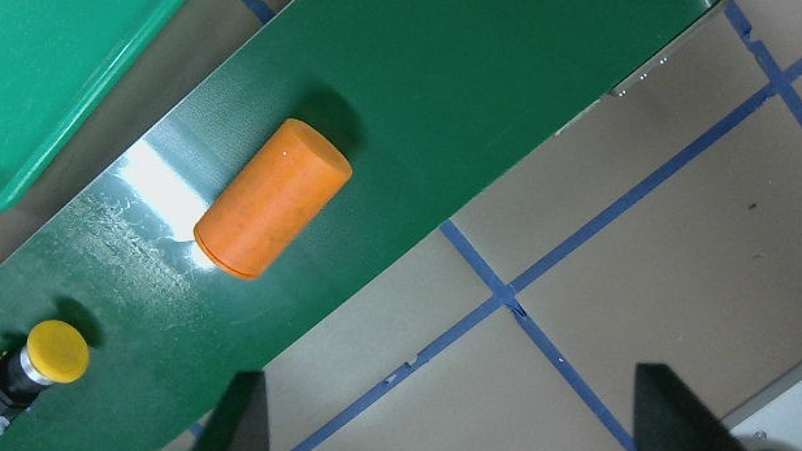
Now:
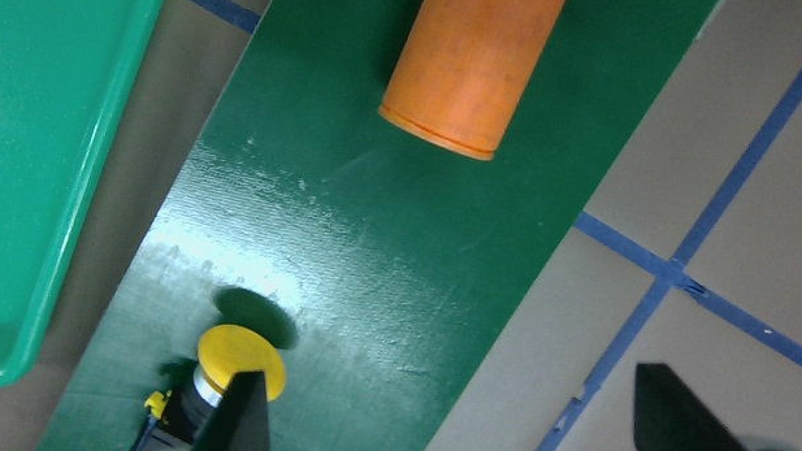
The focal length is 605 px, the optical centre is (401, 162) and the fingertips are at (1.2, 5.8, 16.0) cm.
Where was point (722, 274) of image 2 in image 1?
[542, 306]
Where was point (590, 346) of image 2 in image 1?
[430, 329]
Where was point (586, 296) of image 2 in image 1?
[439, 292]
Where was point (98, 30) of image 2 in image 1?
out of view
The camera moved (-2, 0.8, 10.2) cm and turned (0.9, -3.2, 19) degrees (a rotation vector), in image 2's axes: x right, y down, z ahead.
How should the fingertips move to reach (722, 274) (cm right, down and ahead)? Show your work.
Match in image 1: (542, 306)
Lens distortion: small
Without the rotation = (542, 306) rotated by (-0.9, 3.2, -19) degrees = (620, 258)
Parallax in x = 620 - 722 = -102 px
Pixels from centre = 620 - 401 = 219 px
Depth = (focal length × move right - pixels from centre × move ahead) / parallax = (605 × (-2) - 219 × 10.2) / (-102) = (-1210 - 2233.8) / (-102) = -3443.8 / (-102) = 33.8 cm
Right of the camera = (x - centre x) × depth / focal length = (722 - 401) × 33.8 / 605 = 17.9 cm
Down from the camera = (y - centre y) × depth / focal length = (274 - 162) × 33.8 / 605 = 6.3 cm
Offset = (right, down, depth) - fingertips = (17.9, 6.3, 33.8) - (1.2, 5.8, 16.0) = (16.7, 0.5, 17.8) cm
If I closed now, would that point be between the fingertips? no
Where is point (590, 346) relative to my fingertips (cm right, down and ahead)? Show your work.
Match in image 1: (430, 329)
Lens distortion: small
Without the rotation = (430, 329) rotated by (-0.9, 3.2, -19) degrees = (519, 316)
Parallax in x = 519 - 590 = -71 px
Pixels from centre = 519 - 401 = 118 px
Depth = (focal length × move right - pixels from centre × move ahead) / parallax = (605 × (-2) - 118 × 10.2) / (-71) = (-1210 - 1203.6) / (-71) = -2413.6 / (-71) = 34.0 cm
Right of the camera = (x - centre x) × depth / focal length = (590 - 401) × 34.0 / 605 = 10.6 cm
Down from the camera = (y - centre y) × depth / focal length = (346 - 162) × 34.0 / 605 = 10.3 cm
Offset = (right, down, depth) - fingertips = (10.6, 10.3, 34.0) - (1.2, 5.8, 16.0) = (9.4, 4.5, 18.0) cm
If I closed now, would that point be between the fingertips? no
